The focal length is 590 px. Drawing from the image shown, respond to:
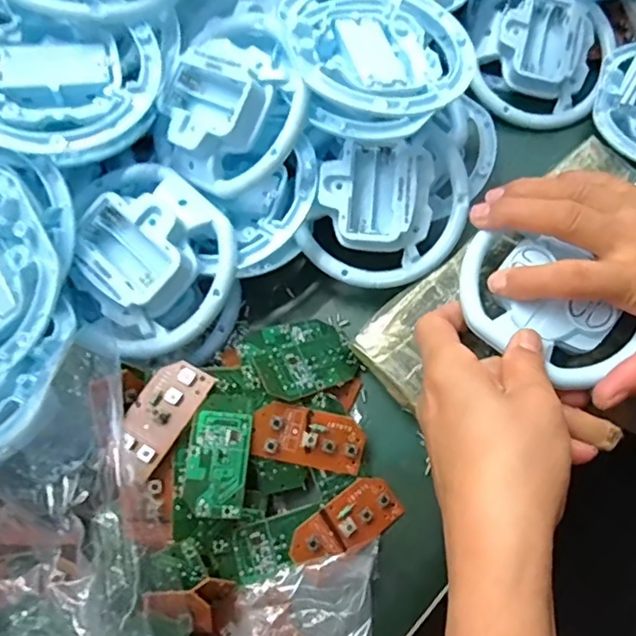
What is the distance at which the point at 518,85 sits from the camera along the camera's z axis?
37.8cm

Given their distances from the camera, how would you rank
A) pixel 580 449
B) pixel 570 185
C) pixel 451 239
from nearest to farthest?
1. pixel 580 449
2. pixel 570 185
3. pixel 451 239

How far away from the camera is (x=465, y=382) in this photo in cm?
24.1

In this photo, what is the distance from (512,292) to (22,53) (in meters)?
0.281

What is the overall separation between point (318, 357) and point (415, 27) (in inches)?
7.68

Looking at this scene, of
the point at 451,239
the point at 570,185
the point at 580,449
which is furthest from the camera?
the point at 451,239

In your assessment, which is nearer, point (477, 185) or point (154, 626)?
point (154, 626)

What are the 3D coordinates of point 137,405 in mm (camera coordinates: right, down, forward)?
(-91, 45, 313)

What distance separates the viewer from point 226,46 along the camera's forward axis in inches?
12.95

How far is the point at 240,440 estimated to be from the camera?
1.014 feet

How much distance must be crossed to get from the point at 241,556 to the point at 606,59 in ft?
1.236

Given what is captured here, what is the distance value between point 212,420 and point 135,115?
164 millimetres

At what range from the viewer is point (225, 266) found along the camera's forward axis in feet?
1.051

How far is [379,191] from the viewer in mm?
330

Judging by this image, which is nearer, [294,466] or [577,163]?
[294,466]

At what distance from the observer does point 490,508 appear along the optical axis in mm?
213

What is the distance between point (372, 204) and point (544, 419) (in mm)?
158

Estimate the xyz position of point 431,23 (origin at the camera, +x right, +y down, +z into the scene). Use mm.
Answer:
(66, -168, 333)

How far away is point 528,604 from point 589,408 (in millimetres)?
119

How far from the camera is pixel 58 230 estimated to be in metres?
0.314

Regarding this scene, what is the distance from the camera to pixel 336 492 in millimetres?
317

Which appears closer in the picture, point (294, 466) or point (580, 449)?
point (580, 449)

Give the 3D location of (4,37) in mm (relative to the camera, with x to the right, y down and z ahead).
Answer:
(-159, -144, 325)
